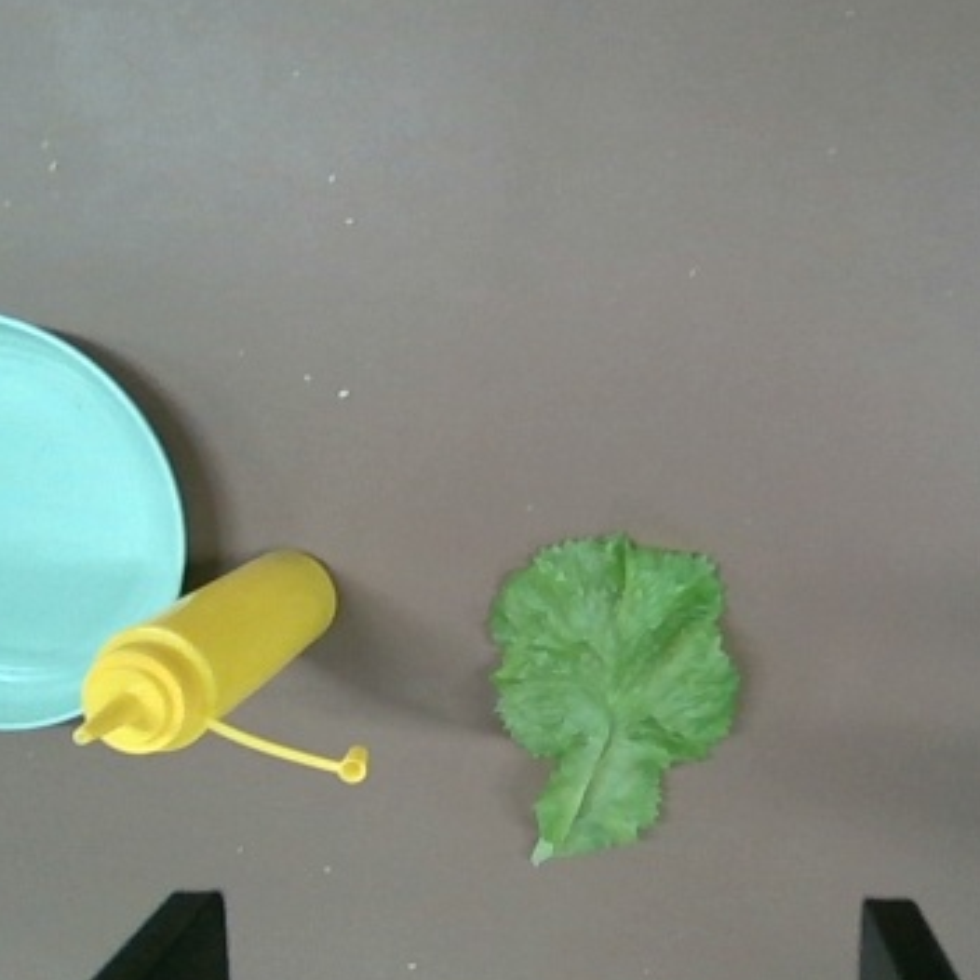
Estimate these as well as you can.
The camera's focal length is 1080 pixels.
Going by the image alone, is the green lettuce leaf on the right or the left of the yellow squeeze bottle? right
Is the width of the green lettuce leaf over 270 millimeters? (yes/no) no
